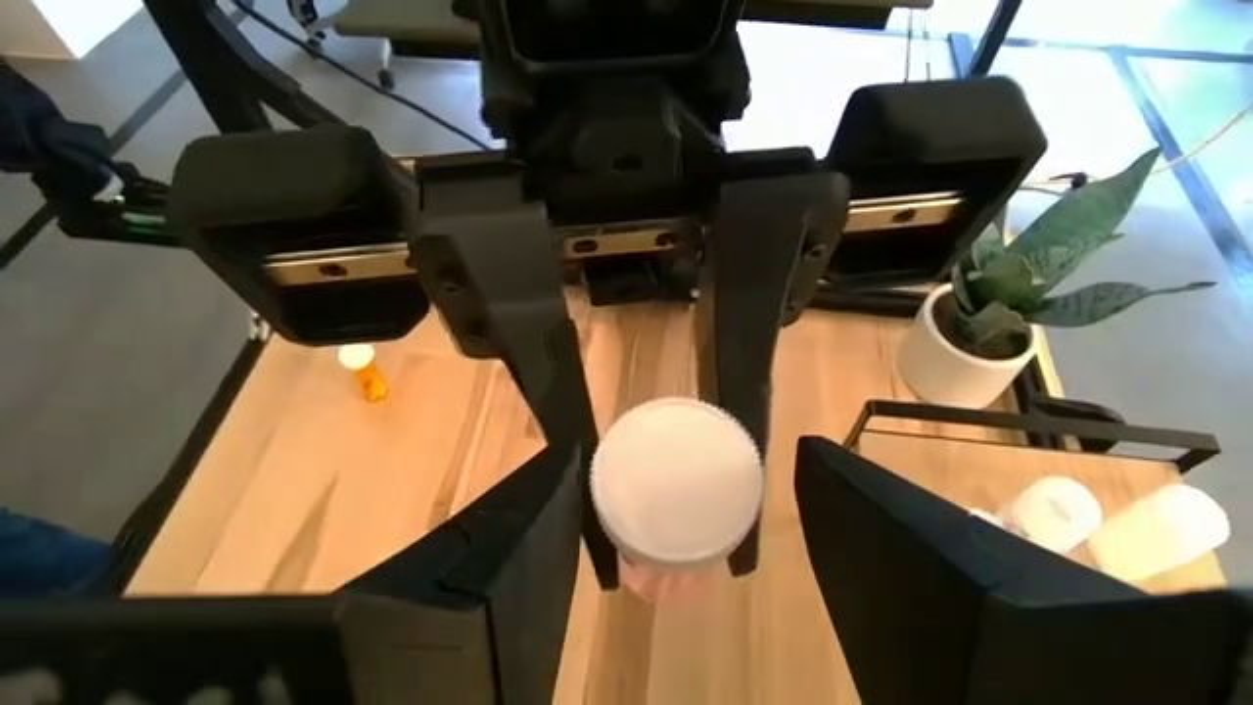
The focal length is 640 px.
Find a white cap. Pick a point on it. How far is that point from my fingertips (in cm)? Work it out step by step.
Where the fingertips would meet: pixel (700, 462), depth ~ 10.9 cm
White cap: pixel (676, 463), depth ~ 10.5 cm
Forward = object depth - fingertip depth = 10.5 - 10.9 = -0.4 cm
Right of the fingertips ~ -0.4 cm
Down from the fingertips ~ -0.1 cm
Straight-line distance = sqrt(forward**2 + right**2 + down**2) = sqrt((-0.4)**2 + (-0.4)**2 + (-0.1)**2) = 0.6 cm
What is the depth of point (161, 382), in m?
1.527
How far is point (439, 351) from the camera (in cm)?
60.8
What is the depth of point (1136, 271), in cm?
183.2
